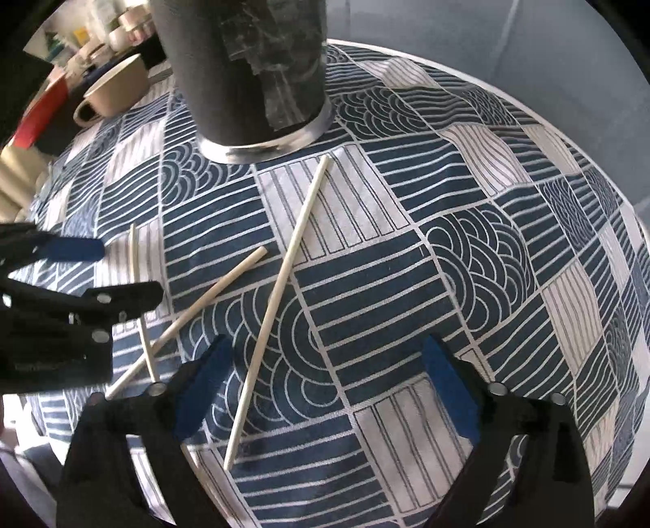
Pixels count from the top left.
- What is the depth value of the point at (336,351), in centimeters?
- about 11.7 cm
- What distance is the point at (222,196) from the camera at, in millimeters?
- about 150 mm
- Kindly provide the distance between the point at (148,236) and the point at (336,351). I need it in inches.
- about 5.7 in
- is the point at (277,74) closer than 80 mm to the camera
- no
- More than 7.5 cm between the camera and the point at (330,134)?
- yes
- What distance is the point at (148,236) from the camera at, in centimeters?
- about 14.2 cm
